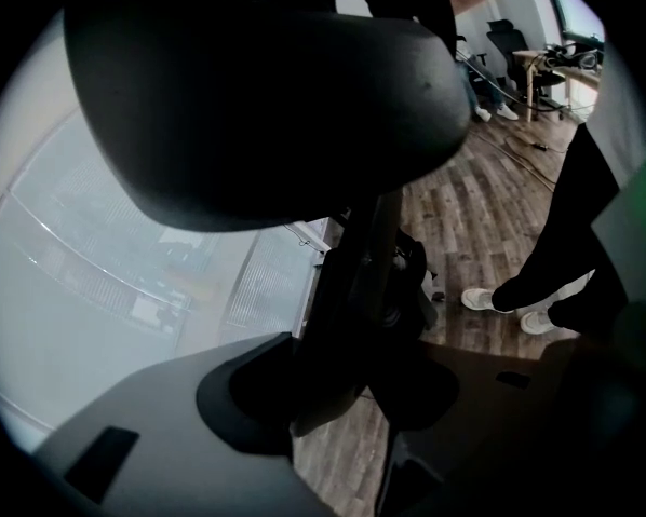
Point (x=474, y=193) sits 0.924 m from the camera.
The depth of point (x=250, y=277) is 1.134 m.
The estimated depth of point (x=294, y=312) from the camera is 1.410 m.
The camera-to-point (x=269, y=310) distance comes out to 1.224 m.
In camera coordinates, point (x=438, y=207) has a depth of 1.099 m.
